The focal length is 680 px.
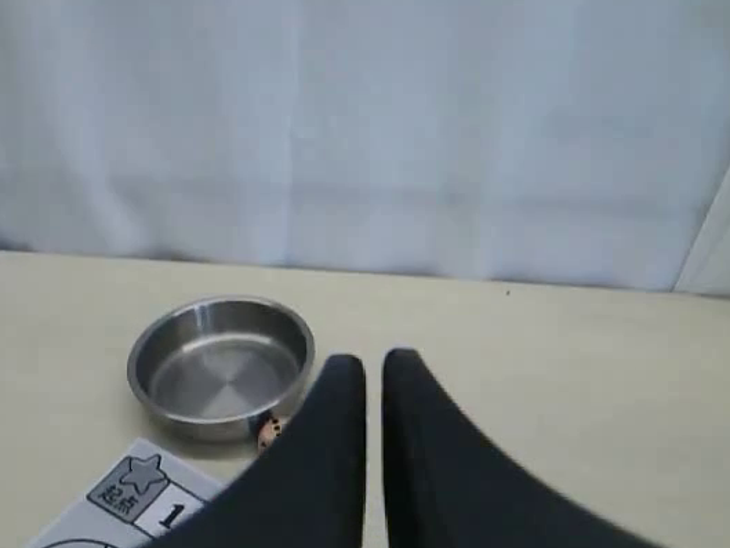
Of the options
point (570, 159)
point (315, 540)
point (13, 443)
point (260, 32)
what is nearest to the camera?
point (315, 540)

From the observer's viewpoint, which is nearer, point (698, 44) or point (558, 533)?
point (558, 533)

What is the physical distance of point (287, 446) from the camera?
0.085 metres

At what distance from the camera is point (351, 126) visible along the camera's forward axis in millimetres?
741

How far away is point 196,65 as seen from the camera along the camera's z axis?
710mm

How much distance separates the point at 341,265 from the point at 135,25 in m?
0.364

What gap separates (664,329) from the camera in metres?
0.783

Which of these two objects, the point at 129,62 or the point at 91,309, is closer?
the point at 129,62

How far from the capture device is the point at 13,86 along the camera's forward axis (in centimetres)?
74.0

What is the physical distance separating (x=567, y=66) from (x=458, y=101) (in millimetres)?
111

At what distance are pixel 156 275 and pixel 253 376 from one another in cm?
23.0

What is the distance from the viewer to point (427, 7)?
65.3 centimetres

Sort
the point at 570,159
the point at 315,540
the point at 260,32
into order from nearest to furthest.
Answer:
the point at 315,540
the point at 260,32
the point at 570,159

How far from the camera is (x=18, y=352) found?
2.377ft

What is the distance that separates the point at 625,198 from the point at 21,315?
27.38 inches

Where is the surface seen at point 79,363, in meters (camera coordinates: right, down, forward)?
(-0.299, 0.094, 0.713)

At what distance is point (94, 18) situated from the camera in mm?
685

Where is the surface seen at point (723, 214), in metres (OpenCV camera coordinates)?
(0.393, -0.066, 0.763)

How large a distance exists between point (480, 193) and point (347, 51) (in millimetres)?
223

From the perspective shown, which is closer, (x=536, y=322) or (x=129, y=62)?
(x=129, y=62)

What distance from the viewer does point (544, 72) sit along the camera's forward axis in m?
0.686

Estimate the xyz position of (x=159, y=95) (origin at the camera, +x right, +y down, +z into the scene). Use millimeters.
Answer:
(-226, -196, 736)

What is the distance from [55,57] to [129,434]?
40.4 centimetres
